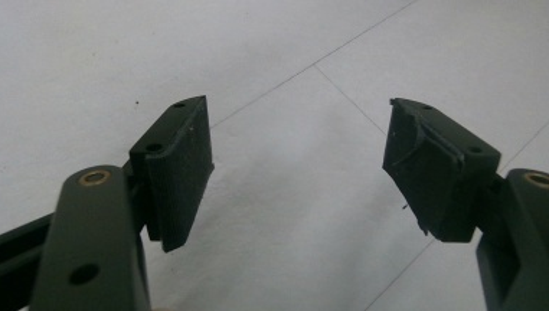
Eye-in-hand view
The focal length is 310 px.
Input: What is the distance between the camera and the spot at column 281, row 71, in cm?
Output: 15.2 cm
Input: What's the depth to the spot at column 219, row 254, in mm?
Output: 116 mm
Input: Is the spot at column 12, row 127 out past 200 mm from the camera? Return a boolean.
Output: false
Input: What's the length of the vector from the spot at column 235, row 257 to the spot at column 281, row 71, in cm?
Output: 8.8 cm
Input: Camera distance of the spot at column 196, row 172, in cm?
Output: 9.5 cm
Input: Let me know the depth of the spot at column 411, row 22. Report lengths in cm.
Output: 17.0 cm
